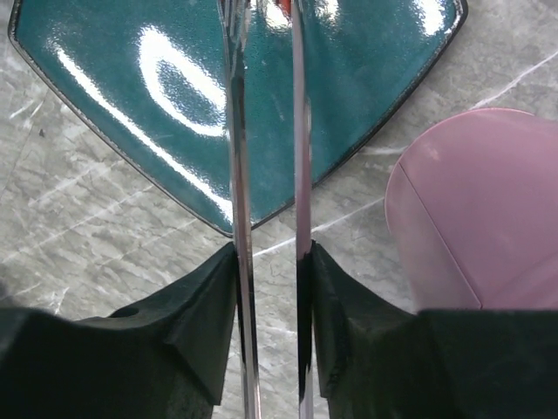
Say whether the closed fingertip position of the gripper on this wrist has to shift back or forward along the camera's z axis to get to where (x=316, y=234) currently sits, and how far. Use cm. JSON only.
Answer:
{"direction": "forward", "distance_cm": 7.6}

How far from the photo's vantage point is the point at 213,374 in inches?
3.82

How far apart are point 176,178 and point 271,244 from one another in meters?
0.076

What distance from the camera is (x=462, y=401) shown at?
0.094 ft

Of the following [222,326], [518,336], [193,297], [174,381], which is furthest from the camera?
[222,326]

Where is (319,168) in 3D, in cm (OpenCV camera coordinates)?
(1.9, -2.1, 18.9)

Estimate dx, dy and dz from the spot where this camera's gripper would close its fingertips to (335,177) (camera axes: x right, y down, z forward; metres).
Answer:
(0.036, -0.037, 0.060)

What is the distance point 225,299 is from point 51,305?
0.839ft

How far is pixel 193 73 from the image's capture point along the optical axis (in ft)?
0.604

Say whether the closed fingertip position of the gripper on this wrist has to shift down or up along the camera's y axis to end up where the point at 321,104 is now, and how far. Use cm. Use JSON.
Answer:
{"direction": "up", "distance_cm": 7.2}

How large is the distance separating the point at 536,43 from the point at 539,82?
0.019m

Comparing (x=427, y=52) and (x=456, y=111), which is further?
(x=456, y=111)

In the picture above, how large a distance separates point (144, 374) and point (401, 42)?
0.543 ft

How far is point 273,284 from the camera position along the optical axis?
0.805 ft

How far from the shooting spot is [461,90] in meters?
0.181

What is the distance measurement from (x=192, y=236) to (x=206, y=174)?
0.195ft

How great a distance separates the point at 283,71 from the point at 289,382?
0.238 meters

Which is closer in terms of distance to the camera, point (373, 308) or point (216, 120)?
point (373, 308)

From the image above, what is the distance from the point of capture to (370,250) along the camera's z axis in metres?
0.224

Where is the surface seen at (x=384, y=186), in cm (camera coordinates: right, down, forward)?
(5.9, -1.3, 20.7)

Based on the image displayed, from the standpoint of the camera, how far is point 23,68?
213mm

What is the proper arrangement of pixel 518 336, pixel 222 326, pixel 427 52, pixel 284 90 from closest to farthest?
pixel 518 336, pixel 222 326, pixel 427 52, pixel 284 90

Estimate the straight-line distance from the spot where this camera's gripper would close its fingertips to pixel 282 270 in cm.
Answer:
9.4

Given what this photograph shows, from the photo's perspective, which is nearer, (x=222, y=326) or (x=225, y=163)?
(x=222, y=326)

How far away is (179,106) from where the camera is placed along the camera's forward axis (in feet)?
0.626

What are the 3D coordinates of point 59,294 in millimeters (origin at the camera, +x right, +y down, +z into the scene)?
(-188, 72, 282)

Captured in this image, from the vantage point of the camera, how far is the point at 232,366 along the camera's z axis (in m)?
0.282
